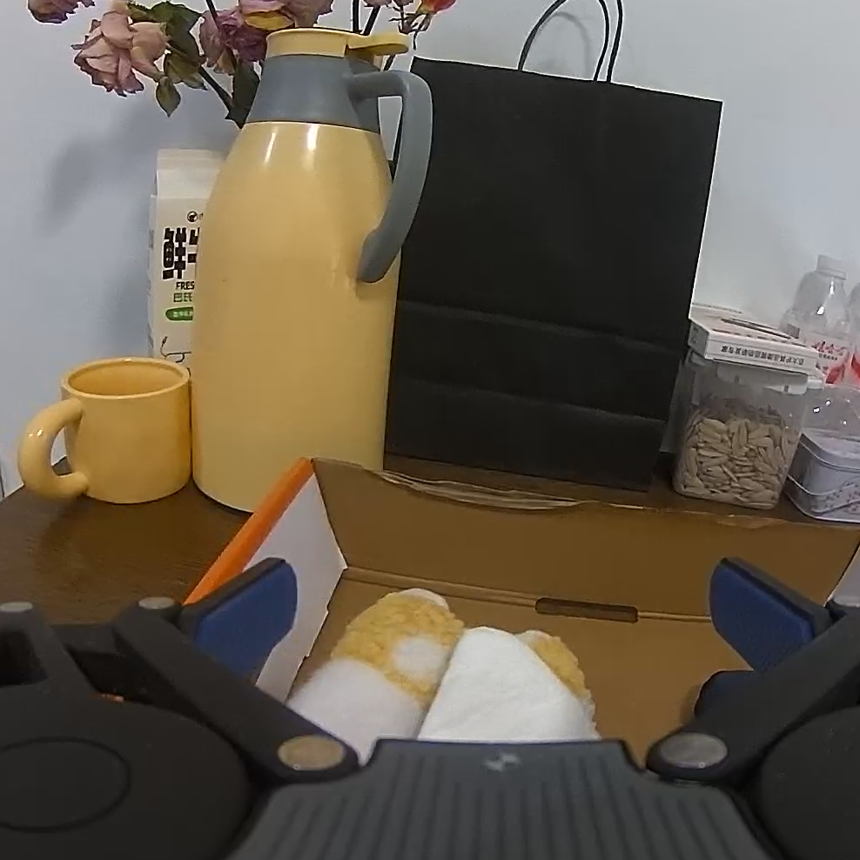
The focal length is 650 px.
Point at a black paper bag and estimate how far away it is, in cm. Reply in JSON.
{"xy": [549, 255], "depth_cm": 50.1}
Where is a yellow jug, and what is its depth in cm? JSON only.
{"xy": [307, 220], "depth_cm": 35.7}
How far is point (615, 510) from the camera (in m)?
0.336
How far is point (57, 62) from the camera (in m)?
0.554
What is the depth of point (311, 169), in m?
0.355
